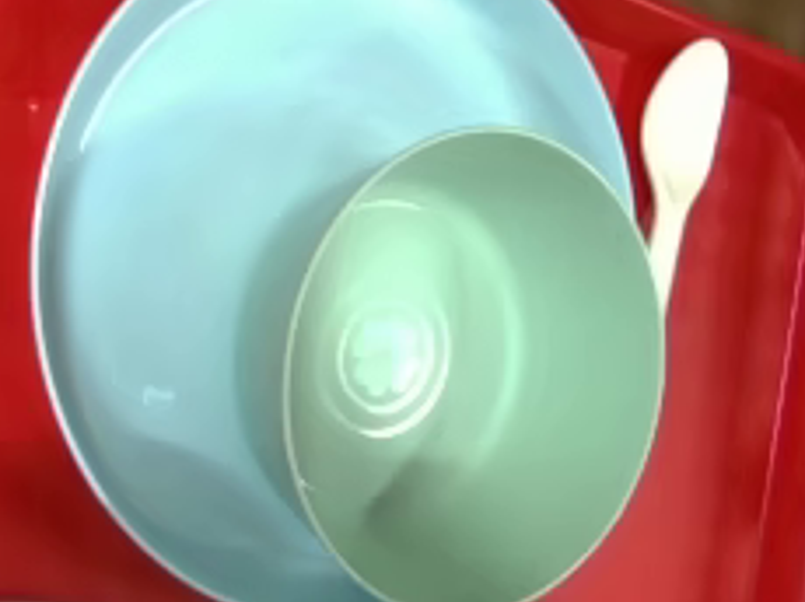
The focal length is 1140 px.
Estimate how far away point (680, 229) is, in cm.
36.1
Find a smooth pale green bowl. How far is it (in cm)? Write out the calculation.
Location: (477, 306)
Opposite edges: (288, 374), (659, 374)
Apparent size = 659 − 288 = 371 px
Actual size ≈ 10.3 cm
Distance from the camera = focal length × actual size ÷ apparent size = 1140 × 10.3 ÷ 371 = 31.6 cm
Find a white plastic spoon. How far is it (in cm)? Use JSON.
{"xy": [680, 124], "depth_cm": 35.9}
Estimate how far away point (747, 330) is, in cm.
39.5
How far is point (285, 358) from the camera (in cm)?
28.2
